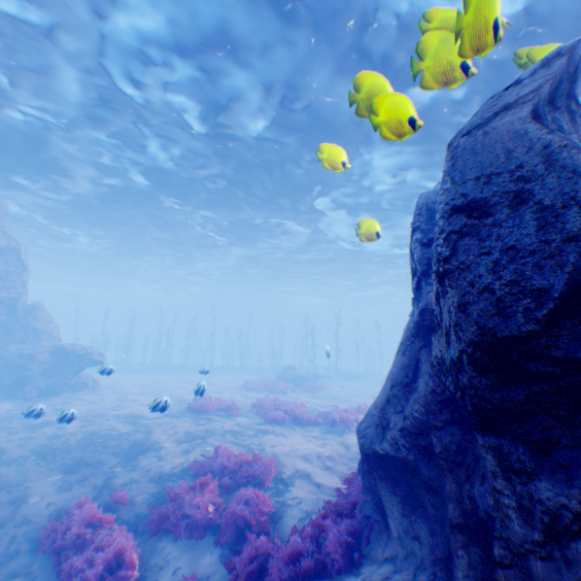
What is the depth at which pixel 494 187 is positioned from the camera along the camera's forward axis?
282cm

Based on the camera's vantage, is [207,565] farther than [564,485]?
Yes

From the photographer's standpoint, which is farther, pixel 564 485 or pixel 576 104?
pixel 576 104

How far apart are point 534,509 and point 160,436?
12.0m

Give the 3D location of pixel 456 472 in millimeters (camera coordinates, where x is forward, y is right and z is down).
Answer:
(3421, 1843, 2028)

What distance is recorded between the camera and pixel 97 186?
19.3 meters

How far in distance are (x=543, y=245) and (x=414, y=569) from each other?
13.5 feet

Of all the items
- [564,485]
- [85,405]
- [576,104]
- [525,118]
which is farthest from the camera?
[85,405]

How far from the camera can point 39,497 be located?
7923 mm

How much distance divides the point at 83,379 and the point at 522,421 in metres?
25.2

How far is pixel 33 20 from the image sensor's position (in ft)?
31.0

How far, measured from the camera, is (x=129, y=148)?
606 inches

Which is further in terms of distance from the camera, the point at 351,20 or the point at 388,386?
the point at 351,20

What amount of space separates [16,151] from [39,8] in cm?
974

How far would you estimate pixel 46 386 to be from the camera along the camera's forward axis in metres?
18.1

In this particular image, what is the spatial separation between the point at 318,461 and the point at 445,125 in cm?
1380

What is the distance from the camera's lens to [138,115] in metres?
13.1

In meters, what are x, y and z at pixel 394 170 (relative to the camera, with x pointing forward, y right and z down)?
(16.40, 5.48, -6.29)

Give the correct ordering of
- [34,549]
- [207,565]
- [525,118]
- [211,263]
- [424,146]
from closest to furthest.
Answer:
[525,118]
[207,565]
[34,549]
[424,146]
[211,263]

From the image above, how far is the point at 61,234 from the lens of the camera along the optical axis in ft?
93.5

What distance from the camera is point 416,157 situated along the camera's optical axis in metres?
15.3

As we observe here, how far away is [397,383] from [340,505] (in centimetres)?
277

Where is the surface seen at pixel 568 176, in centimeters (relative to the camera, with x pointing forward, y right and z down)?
(239, 213, -87)
